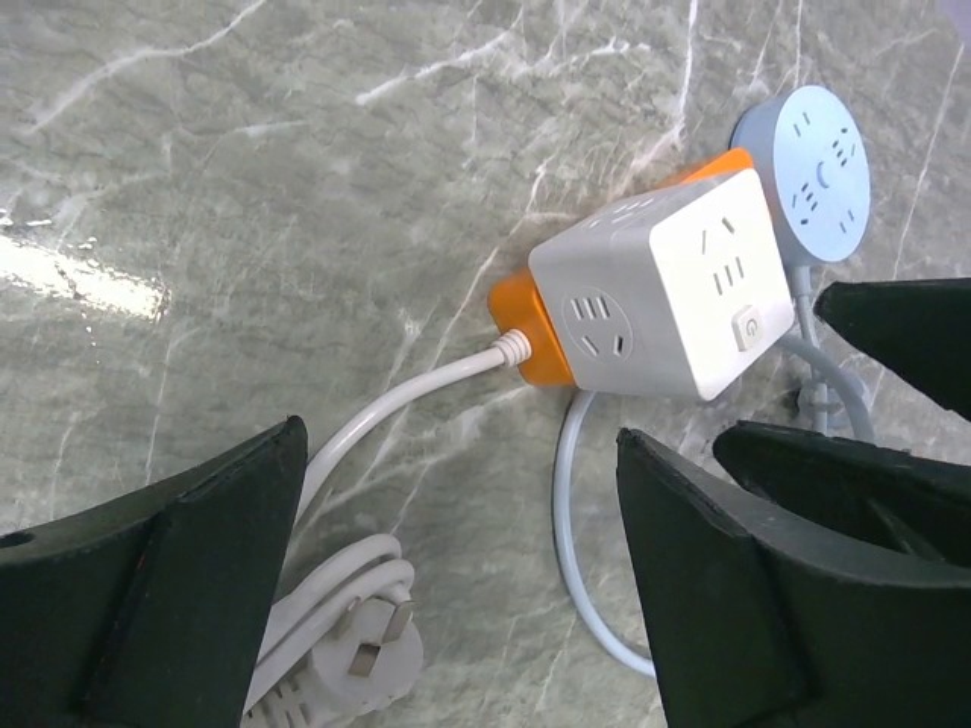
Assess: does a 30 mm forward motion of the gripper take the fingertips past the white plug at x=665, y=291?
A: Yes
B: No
B
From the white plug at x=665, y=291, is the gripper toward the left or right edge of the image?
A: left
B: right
A
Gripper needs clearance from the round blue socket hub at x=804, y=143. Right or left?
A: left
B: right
A
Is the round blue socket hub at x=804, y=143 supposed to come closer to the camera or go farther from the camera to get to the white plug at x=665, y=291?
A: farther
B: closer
B
